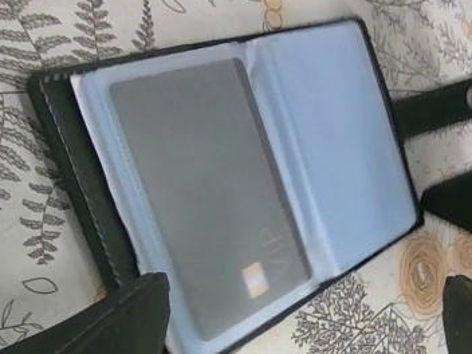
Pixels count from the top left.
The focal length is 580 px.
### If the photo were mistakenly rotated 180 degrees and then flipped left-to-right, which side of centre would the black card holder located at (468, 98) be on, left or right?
right

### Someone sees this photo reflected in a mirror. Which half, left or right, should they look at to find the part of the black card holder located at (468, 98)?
left

